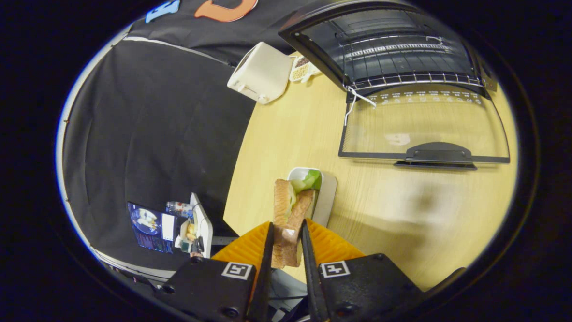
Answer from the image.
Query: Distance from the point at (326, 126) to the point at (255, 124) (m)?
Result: The estimated distance from the point at (326, 126) to the point at (255, 124) is 0.313 m.
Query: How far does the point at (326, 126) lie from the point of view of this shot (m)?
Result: The point at (326, 126) has a depth from the camera of 0.302 m.
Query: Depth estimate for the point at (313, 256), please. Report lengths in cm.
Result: The depth of the point at (313, 256) is 7.9 cm.
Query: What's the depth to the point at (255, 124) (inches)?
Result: Along the camera's viewing axis, the point at (255, 124) is 21.4 in out.
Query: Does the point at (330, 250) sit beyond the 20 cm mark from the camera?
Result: no
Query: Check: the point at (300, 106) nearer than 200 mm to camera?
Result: no
